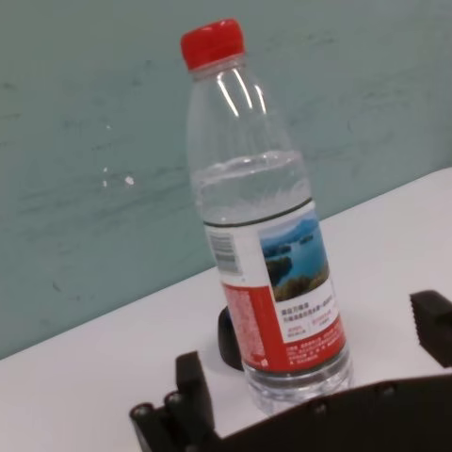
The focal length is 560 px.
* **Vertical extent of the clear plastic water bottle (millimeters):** 220
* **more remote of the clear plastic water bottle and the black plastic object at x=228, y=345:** black plastic object
